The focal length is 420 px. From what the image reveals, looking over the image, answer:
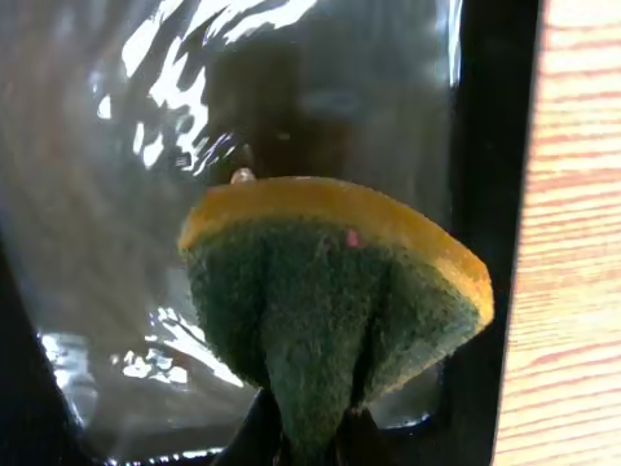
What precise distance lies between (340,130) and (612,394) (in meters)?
0.211

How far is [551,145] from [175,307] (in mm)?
169

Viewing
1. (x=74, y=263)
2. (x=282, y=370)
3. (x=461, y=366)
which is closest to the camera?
(x=282, y=370)

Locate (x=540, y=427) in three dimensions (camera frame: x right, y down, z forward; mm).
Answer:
(127, 108, 231)

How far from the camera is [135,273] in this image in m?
0.167

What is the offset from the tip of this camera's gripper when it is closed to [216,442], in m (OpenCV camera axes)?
(-0.044, 0.067, 0.107)

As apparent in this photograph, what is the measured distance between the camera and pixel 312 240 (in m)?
0.072

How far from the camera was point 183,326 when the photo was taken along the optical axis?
0.178m

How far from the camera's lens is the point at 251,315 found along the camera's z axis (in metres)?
0.076

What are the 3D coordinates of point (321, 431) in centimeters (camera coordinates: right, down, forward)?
(0.2, 3.3, 6.9)

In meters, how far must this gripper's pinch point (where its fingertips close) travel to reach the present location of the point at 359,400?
0.024

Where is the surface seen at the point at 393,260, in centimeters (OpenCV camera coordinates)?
(1.4, 0.5, 7.2)

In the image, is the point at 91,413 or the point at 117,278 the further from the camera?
the point at 91,413

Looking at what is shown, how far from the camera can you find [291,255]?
72 millimetres

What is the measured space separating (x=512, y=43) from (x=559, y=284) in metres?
0.122

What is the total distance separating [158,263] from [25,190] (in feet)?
0.176

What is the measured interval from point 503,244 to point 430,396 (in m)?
0.097

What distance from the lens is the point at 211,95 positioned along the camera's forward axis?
147 millimetres

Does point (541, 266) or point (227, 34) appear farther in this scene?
point (541, 266)

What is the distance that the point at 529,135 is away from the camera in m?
0.128

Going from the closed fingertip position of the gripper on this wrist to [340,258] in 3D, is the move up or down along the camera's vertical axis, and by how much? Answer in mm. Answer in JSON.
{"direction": "up", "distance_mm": 30}

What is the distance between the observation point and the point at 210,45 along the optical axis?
141 mm

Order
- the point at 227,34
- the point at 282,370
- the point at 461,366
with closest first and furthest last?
the point at 282,370, the point at 227,34, the point at 461,366

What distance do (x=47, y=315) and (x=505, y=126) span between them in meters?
0.186

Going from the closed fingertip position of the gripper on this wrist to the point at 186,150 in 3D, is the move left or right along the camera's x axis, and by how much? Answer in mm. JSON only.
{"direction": "left", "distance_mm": 44}

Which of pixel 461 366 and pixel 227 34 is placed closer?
pixel 227 34

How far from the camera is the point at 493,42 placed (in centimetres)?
13.3
